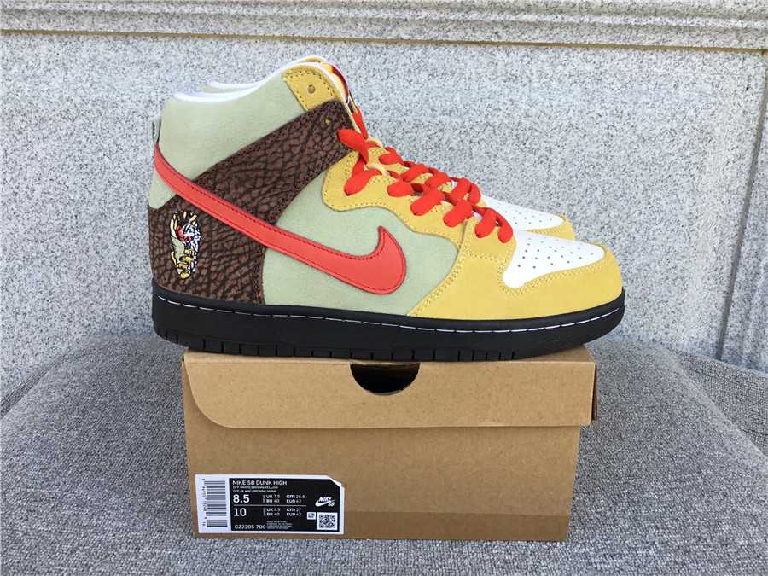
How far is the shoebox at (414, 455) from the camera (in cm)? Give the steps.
Opposite edges: (183, 421), (597, 419)
Real size across the view ≈ 34.8 cm
Size in the image = sqrt((597 - 183)^2 + (421 - 419)^2) = 414 px
Focal length ≈ 690 px
Depth = focal length * real size / size in the image = 690 * 34.8 / 414 = 58.0 cm
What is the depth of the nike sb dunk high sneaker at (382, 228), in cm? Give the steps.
Opposite edges: (150, 239), (616, 260)
Real size across the view ≈ 28.7 cm
Size in the image = sqrt((616 - 150)^2 + (260 - 239)^2) = 466 px
Depth = focal length * real size / size in the image = 690 * 28.7 / 466 = 42.5 cm
